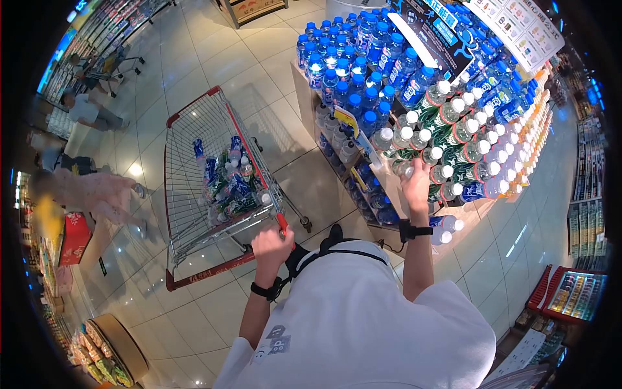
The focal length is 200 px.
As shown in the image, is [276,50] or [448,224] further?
[276,50]

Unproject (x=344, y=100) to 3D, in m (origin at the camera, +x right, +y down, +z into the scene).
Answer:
(0.106, -0.337, 0.665)

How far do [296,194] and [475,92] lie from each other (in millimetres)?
1328

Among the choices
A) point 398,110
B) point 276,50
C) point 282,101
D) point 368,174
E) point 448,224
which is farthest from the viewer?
point 276,50

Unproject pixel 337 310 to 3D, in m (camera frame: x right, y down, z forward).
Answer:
(0.038, 0.193, 0.285)

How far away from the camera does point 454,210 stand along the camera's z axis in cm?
74.0

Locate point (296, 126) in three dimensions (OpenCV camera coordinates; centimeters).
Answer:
(-14.8, -55.2, 157.5)

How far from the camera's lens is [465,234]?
2.371ft

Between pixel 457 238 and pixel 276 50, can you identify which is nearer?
pixel 457 238

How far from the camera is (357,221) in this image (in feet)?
4.874

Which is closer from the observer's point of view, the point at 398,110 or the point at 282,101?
the point at 398,110

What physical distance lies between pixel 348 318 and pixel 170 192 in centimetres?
90.7

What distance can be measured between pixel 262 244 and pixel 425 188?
47.0 centimetres

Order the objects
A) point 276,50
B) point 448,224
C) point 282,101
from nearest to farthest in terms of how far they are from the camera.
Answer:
point 448,224 < point 282,101 < point 276,50

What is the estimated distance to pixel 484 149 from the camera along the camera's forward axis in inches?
16.26

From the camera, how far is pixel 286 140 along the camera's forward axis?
1567 millimetres

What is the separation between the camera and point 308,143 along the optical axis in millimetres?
1555

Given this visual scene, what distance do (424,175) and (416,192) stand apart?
6.1cm

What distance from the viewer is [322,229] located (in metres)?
1.488

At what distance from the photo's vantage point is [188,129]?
3.231ft

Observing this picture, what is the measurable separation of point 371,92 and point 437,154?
306 mm

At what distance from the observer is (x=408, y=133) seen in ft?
1.867

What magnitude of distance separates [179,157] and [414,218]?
3.684 feet
